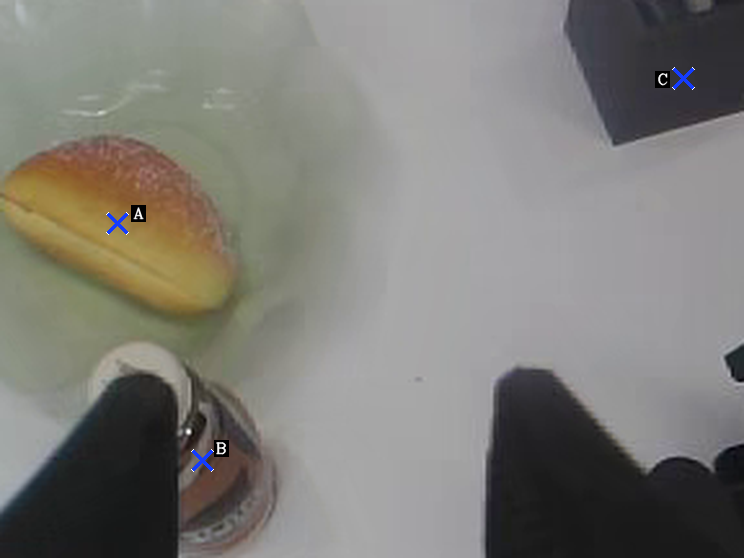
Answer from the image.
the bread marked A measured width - 0.062 metres.
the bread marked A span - 0.109 metres.
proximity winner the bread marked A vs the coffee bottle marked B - The coffee bottle.
